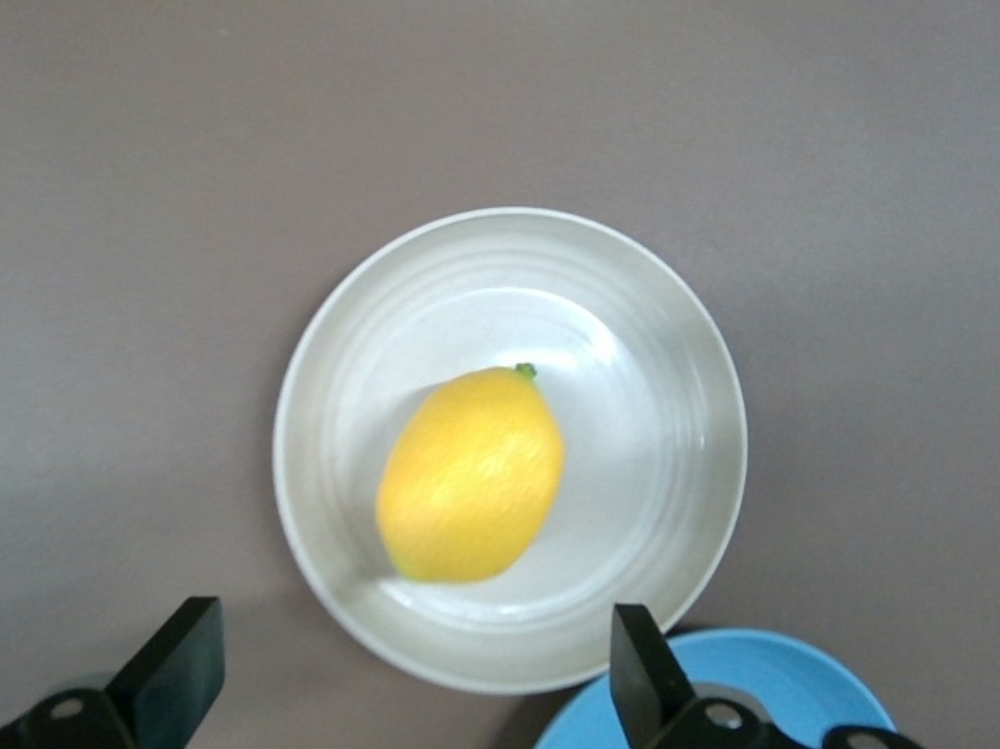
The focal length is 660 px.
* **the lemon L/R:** right
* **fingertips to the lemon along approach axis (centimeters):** 6
